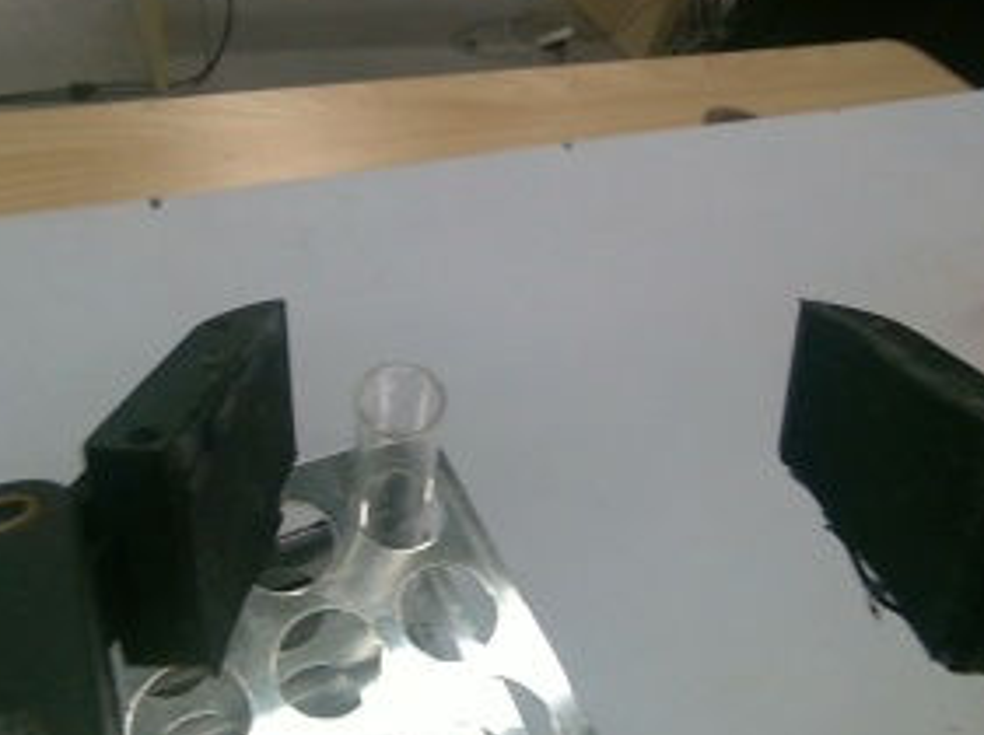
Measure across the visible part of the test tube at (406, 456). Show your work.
Physical size ≈ 1.4 cm
Edges: (358, 456), (435, 456)
Size in the image = 435 - 358 = 77 px
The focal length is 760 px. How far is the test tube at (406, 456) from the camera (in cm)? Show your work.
Distance = focal length · physical size / size in the image = 760 · 1.4 / 77 = 13.8 cm
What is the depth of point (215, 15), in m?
1.628
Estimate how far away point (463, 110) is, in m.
0.431
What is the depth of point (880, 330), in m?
0.090
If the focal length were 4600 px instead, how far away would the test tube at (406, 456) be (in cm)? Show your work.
Distance = focal length · physical size / size in the image = 4600 · 1.4 / 77 = 83.6 cm
